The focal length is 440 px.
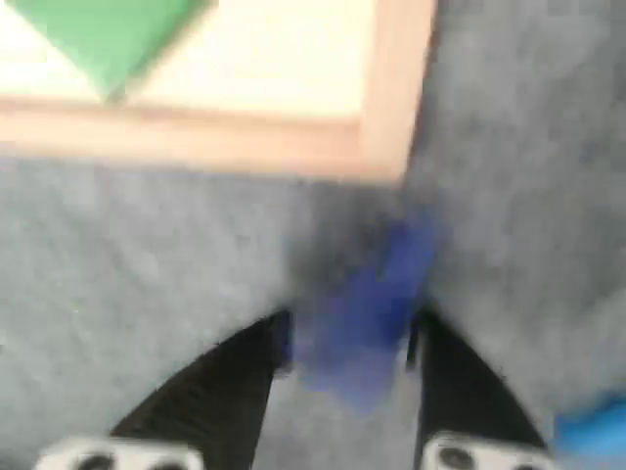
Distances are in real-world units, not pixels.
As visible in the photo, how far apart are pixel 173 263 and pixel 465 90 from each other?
0.257 ft

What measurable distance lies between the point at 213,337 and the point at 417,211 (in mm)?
68

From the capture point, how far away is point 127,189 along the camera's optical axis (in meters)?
0.102

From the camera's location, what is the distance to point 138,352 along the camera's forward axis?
132mm

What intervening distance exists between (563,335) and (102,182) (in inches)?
4.68

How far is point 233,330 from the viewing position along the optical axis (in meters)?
0.124

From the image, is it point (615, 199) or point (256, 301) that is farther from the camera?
point (256, 301)

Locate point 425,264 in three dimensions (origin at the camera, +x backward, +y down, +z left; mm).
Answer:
(-99, 8, -26)

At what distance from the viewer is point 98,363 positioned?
13.6cm

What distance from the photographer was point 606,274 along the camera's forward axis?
10.3 cm

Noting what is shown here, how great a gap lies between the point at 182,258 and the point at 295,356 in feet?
0.132

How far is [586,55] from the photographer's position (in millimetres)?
78

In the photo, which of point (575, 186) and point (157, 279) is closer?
point (575, 186)

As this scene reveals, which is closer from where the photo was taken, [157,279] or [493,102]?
[493,102]

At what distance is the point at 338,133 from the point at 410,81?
1.5 cm

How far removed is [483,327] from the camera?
115mm

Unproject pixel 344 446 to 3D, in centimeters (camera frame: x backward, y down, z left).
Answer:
(-15.0, 7.3, -1.2)

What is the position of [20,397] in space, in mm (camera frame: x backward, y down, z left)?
(-150, 57, 97)

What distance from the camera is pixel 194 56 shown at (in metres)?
0.081

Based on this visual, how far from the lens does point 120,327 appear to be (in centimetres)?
12.7

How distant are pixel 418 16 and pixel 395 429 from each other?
0.396 ft
